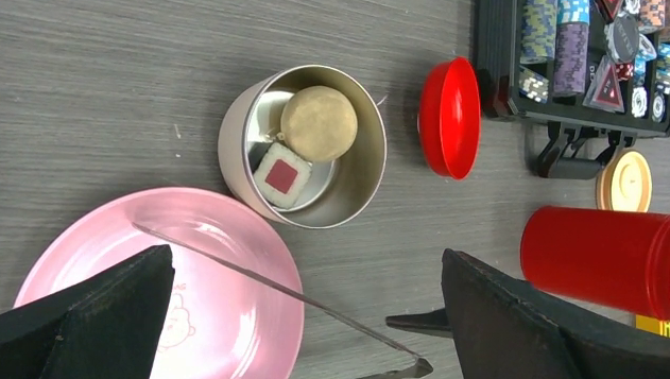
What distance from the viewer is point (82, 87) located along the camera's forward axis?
297 millimetres

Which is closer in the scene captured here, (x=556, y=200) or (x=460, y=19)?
(x=460, y=19)

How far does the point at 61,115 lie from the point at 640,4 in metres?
0.628

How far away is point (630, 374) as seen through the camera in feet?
0.204

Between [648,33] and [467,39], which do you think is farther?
[648,33]

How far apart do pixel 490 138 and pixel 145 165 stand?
36.1 cm

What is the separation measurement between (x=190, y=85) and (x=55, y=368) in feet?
0.933

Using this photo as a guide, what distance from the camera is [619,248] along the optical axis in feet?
1.506

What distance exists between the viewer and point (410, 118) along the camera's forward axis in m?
0.450

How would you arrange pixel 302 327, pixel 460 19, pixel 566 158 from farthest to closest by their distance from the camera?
1. pixel 566 158
2. pixel 460 19
3. pixel 302 327

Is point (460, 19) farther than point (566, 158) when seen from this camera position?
No

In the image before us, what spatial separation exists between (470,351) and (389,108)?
0.336 metres

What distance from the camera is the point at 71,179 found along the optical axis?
295mm

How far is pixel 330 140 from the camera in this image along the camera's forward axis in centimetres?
35.4

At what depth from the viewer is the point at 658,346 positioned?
7.0 centimetres

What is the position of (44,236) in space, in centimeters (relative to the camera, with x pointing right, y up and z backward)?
(-18.9, -3.0, -28.7)

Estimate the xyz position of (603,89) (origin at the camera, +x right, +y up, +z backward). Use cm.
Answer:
(30.5, 11.4, -53.7)

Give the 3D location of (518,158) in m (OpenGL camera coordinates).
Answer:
(0.211, 0.035, -0.539)

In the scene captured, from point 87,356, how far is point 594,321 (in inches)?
3.92

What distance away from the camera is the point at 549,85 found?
1.571 ft

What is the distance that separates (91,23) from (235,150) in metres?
0.128

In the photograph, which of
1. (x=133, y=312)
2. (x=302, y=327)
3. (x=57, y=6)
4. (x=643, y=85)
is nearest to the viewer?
(x=133, y=312)

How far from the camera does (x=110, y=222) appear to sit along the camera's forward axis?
0.950 feet
